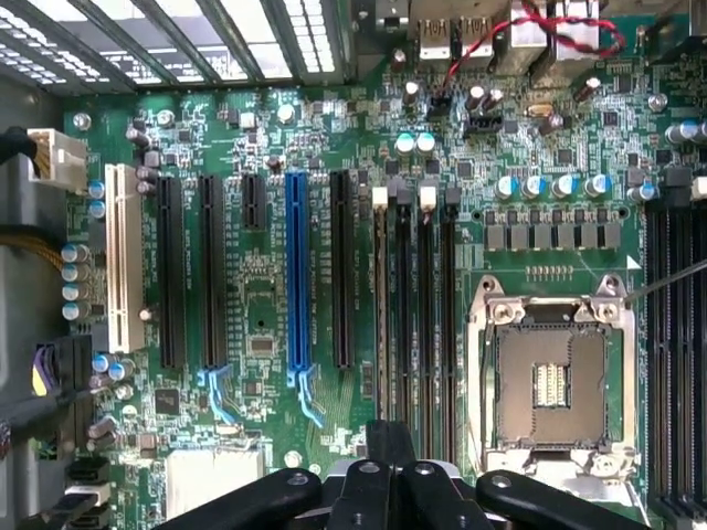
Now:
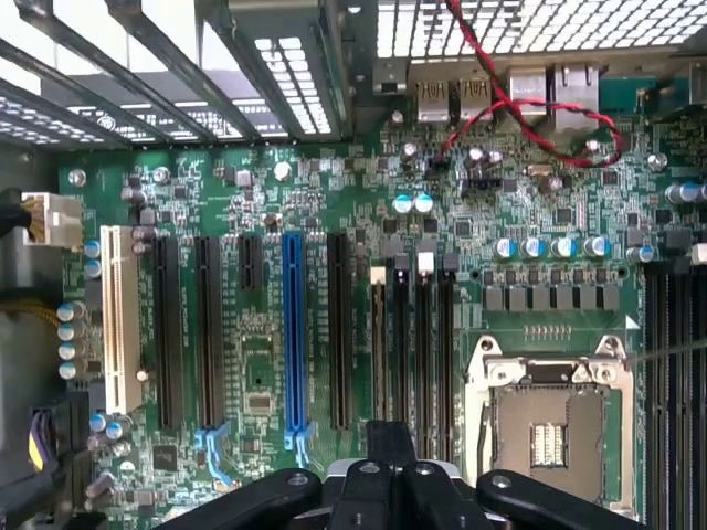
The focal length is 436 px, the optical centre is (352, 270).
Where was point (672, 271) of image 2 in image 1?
[673, 204]
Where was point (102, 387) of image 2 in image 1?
[105, 328]
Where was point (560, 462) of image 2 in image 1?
[562, 402]
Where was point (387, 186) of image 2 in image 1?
[389, 127]
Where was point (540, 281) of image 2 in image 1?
[542, 220]
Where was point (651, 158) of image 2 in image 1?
[651, 98]
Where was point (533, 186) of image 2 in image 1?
[533, 127]
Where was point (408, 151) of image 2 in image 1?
[410, 90]
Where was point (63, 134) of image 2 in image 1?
[69, 70]
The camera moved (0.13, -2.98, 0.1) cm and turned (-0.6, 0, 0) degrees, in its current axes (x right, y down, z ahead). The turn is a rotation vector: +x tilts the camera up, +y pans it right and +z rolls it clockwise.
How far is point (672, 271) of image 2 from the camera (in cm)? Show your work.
In image 1: (673, 204)
Lens distortion: small
With the camera's turn undone = (673, 204) rotated by (0.6, 0, 0) degrees = (674, 199)
Shift in y = 199 - 271 = -72 px
Pixels from centre = 199 - 270 = -71 px
Depth = (focal length * move down - pixels from centre * move ahead) / shift = (436 * (-2.98) - (-71) * 0.1) / (-72) = (-1299.28 - (-7.1)) / (-72) = -1292.18 / (-72) = 17.9 cm
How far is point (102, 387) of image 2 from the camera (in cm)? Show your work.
In image 1: (105, 328)
Lens distortion: small
With the camera's turn undone = (105, 328) rotated by (0.6, 0, 0) degrees = (105, 323)
Shift in y = 323 - 387 = -64 px
Pixels from centre = 323 - 270 = 53 px
Depth = (focal length * move down - pixels from centre * move ahead) / shift = (436 * (-2.98) - 53 * 0.1) / (-64) = (-1299.28 - 5.3) / (-64) = -1304.58 / (-64) = 20.4 cm
